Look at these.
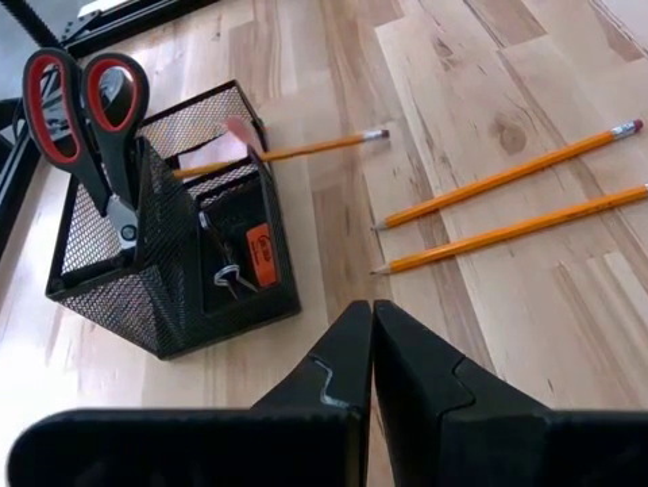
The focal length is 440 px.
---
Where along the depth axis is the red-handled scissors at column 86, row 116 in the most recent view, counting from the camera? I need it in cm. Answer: The red-handled scissors at column 86, row 116 in the most recent view sits about 26.6 cm away.
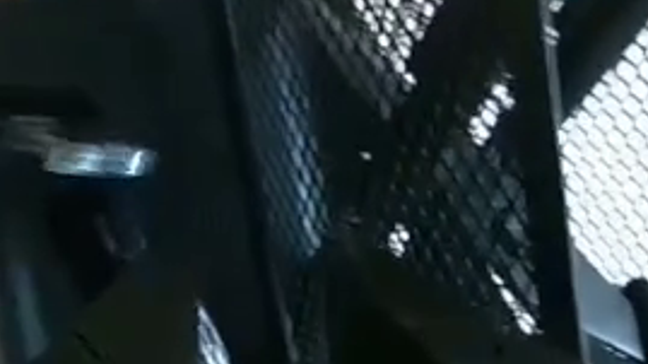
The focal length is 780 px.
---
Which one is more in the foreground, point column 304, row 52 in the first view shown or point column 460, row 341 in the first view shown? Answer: It looks like point column 460, row 341 in the first view shown is nearer.
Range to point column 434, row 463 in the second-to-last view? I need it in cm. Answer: 6.1 cm from the camera.
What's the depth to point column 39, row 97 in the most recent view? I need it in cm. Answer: I'd estimate 14.4 cm.
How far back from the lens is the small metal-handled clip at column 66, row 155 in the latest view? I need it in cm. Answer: The camera is 14.8 cm from the small metal-handled clip at column 66, row 155 in the latest view.
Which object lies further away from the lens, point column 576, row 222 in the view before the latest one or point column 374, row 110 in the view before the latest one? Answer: Probably point column 374, row 110 in the view before the latest one.
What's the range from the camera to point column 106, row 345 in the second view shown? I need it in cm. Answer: Maybe 7.0 cm.
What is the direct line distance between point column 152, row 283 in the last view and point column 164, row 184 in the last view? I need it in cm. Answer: Straight line: 7.9 cm.
